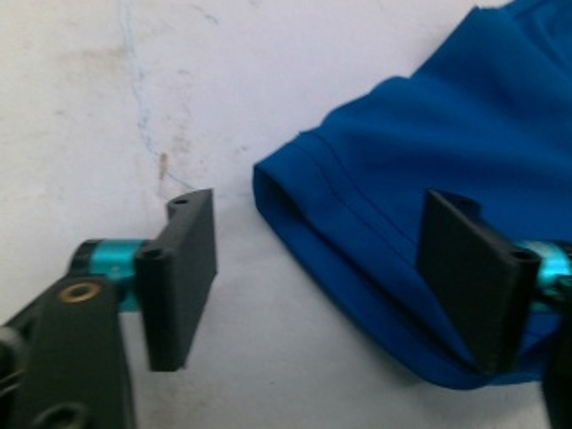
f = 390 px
**Question:** Who is nearer to the camera, the point at x=208, y=235 or the point at x=25, y=83? Tell me briefly.
**Answer:** The point at x=208, y=235 is in front.

**Question:** Who is nearer to the camera, the point at x=294, y=117 or the point at x=177, y=236? Tell me briefly.
**Answer:** The point at x=177, y=236 is in front.

**Question:** I want to know how far the point at x=279, y=38 is from the camera. Tell me briefly.
**Answer:** Estimated at 162 mm.

**Question:** How far does the point at x=4, y=56 lie from the point of view of this shot? Tell me briefly.
**Answer:** The camera is 145 mm from the point at x=4, y=56.

**Question:** what is distance of the point at x=156, y=93 to the camera
Tell me briefly.
**Answer:** Estimated at 142 mm.

